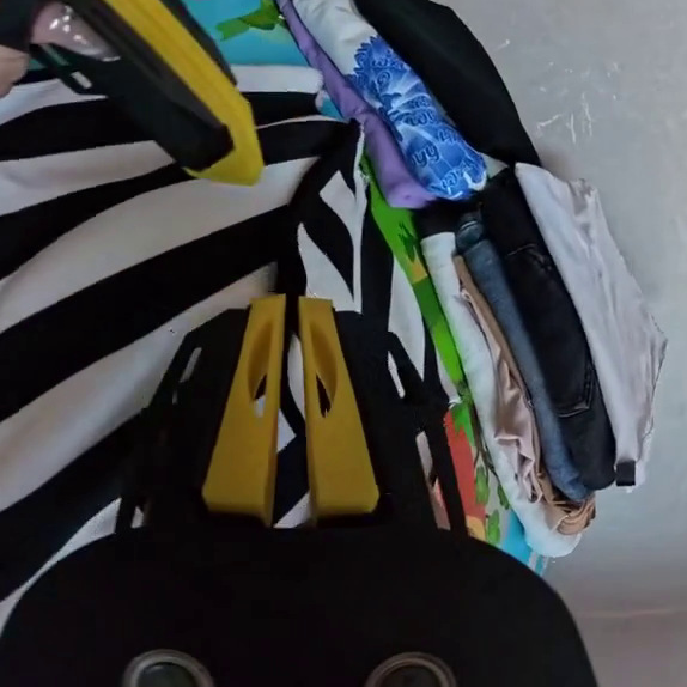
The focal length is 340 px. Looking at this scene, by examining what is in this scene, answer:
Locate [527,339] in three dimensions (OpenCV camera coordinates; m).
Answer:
(0.260, -0.001, 0.445)

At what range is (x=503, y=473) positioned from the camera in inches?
19.72

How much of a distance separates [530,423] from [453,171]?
14.32 inches

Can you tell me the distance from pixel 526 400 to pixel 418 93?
45.3 cm

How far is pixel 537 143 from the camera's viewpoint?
2.212ft

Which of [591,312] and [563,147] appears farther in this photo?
[563,147]

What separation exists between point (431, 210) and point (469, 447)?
1.219 ft

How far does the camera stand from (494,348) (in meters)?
0.482

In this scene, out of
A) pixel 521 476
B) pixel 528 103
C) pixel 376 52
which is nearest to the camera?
pixel 376 52

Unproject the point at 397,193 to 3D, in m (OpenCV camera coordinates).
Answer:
(0.084, -0.214, 0.458)

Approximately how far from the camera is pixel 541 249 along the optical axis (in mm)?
394

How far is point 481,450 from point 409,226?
365 mm

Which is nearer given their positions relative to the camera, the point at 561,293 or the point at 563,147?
the point at 561,293

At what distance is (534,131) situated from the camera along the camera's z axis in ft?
2.191

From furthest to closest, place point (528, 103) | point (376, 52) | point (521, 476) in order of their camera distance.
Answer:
point (528, 103) > point (521, 476) > point (376, 52)

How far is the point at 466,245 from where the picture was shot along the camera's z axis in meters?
0.476

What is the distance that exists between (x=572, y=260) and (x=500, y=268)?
10.3 centimetres

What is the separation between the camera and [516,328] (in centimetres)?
45.3

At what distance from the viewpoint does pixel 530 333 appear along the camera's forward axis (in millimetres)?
436

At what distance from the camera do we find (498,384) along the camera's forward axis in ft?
1.574

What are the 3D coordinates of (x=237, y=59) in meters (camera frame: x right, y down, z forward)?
(-0.135, -0.395, 0.349)

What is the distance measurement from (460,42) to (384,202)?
377mm

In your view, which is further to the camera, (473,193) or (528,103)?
(528,103)
